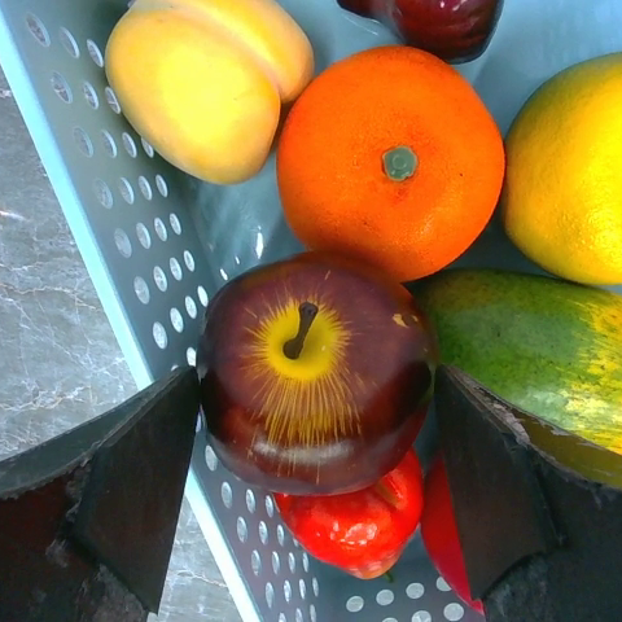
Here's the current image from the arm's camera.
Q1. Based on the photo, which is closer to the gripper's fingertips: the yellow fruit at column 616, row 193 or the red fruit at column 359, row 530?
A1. red fruit

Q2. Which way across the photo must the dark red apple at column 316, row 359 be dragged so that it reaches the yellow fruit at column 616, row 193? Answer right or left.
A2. right

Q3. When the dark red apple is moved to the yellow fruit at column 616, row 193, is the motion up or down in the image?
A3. up

